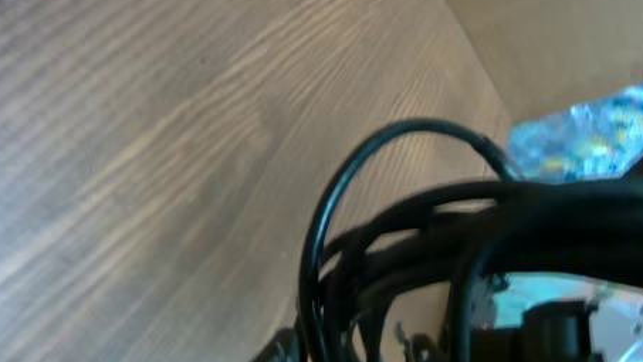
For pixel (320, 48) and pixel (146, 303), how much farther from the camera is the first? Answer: roughly 20.1 cm
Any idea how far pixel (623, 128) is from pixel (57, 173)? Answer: roughly 91.3 cm
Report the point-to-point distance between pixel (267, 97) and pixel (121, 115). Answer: roughly 13.7 cm
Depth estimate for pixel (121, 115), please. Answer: roughly 31.9 cm
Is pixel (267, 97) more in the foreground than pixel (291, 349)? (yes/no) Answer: no
